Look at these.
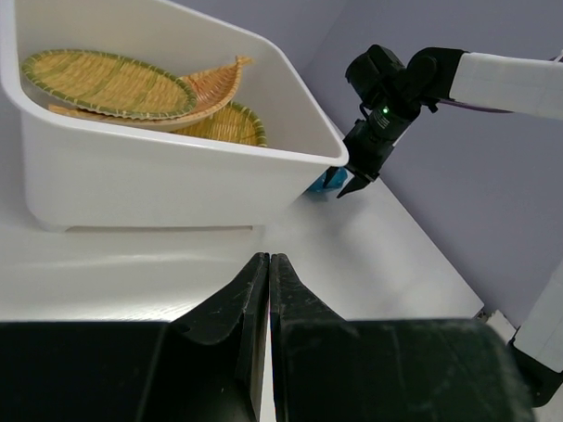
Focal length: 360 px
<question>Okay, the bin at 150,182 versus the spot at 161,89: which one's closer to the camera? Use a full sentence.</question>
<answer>Depth-wise, of the bin at 150,182 and the spot at 161,89, the nearer is the bin at 150,182.</answer>
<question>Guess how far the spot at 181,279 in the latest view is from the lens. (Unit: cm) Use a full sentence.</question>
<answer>Relative to the camera, the spot at 181,279 in the latest view sits at a depth of 40.8 cm.</answer>
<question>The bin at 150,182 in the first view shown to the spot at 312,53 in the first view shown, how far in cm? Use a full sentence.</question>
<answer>Measured point to point, the bin at 150,182 in the first view shown and the spot at 312,53 in the first view shown are 73.4 cm apart.</answer>
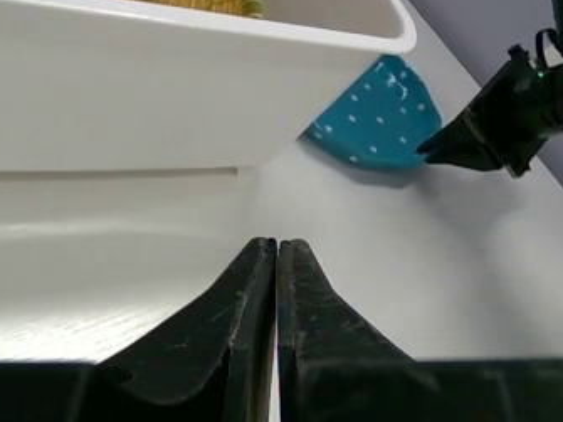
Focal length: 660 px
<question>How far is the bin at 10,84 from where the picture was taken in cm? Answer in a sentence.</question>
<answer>The distance between the camera and the bin at 10,84 comes out to 31.0 cm.</answer>
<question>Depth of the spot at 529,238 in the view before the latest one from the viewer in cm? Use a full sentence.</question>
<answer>Seen from the camera, the spot at 529,238 in the view before the latest one lies at a depth of 67.7 cm.</answer>
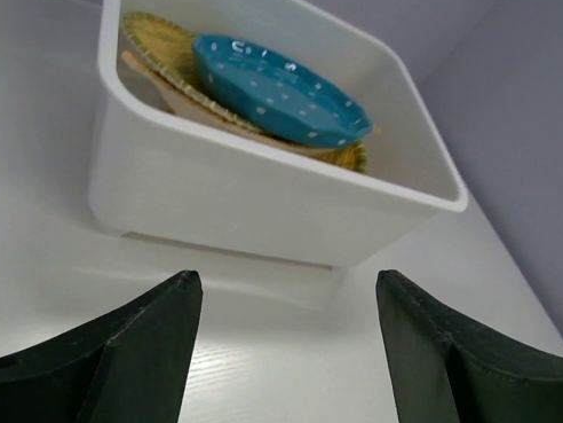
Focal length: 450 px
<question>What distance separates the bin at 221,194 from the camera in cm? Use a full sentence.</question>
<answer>The bin at 221,194 appears at a camera distance of 35.1 cm.</answer>
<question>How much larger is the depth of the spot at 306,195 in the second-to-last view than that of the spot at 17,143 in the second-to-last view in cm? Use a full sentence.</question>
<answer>The spot at 306,195 in the second-to-last view is farther from the camera than the spot at 17,143 in the second-to-last view by 17.5 cm.</answer>
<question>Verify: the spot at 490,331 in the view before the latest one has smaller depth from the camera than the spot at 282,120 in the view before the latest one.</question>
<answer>no</answer>
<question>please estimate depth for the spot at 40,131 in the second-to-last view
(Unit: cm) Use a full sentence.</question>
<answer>The spot at 40,131 in the second-to-last view has a depth from the camera of 35.6 cm.</answer>
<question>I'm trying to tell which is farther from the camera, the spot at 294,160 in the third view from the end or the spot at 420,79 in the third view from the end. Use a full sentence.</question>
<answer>Of the spot at 294,160 in the third view from the end and the spot at 420,79 in the third view from the end, the camera is farther from the spot at 420,79 in the third view from the end.</answer>
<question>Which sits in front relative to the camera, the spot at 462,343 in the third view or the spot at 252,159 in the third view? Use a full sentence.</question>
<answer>Of the spot at 462,343 in the third view and the spot at 252,159 in the third view, nearest the camera position is the spot at 462,343 in the third view.</answer>
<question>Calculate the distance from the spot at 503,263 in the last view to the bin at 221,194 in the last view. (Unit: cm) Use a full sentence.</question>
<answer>The 3D distance between the spot at 503,263 in the last view and the bin at 221,194 in the last view comes to 58.9 cm.</answer>
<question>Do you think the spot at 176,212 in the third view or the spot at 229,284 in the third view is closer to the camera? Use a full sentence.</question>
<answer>Comparing the spot at 176,212 in the third view with the spot at 229,284 in the third view, the nearer to the camera is the spot at 176,212 in the third view.</answer>
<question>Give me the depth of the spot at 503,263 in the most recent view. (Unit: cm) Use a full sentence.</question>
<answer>The spot at 503,263 in the most recent view has a depth from the camera of 74.4 cm.</answer>
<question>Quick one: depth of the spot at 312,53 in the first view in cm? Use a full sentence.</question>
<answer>The spot at 312,53 in the first view has a depth from the camera of 93.3 cm.</answer>
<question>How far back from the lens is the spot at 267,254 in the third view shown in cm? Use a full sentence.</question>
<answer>The camera sees the spot at 267,254 in the third view shown at a depth of 45.3 cm.</answer>
